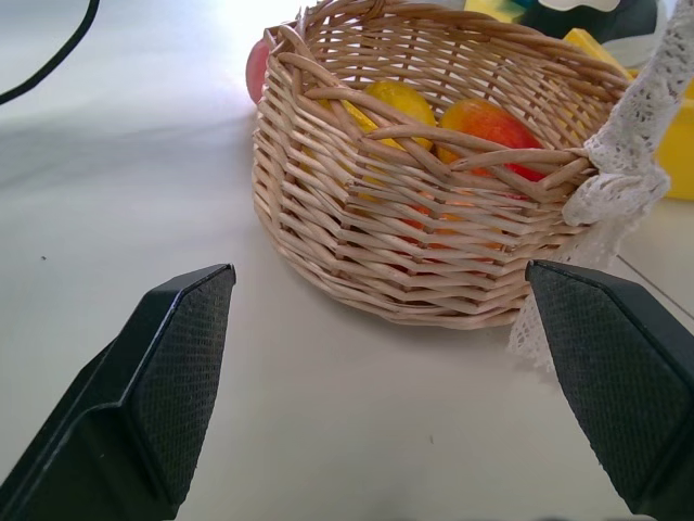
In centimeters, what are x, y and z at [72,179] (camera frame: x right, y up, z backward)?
(-17.6, 5.3, -27.6)

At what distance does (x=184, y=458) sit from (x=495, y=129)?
25.7 cm

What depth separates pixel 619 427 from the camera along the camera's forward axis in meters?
0.069

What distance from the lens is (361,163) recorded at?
0.165 m

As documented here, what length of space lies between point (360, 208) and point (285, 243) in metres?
0.058

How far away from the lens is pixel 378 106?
14.7cm

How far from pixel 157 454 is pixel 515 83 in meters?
0.306

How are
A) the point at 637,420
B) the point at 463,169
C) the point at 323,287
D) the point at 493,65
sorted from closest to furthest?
the point at 637,420 < the point at 463,169 < the point at 323,287 < the point at 493,65

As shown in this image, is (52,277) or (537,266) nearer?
(537,266)

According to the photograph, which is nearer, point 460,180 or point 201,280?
point 201,280

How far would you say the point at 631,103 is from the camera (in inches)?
5.57

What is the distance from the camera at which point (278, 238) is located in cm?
22.2

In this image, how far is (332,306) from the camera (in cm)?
22.3

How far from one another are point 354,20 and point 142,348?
270mm

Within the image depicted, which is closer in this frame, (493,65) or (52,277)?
(52,277)

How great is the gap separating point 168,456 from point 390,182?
0.123m

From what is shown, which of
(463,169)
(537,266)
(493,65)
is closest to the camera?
(537,266)

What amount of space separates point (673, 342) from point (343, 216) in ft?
0.431

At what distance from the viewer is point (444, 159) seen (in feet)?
0.512

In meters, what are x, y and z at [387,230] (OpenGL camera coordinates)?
(0.019, 0.012, -0.179)

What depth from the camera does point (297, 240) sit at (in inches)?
8.43

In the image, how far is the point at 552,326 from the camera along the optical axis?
0.093 metres

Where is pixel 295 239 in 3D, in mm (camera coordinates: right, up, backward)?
(-23, 10, -215)
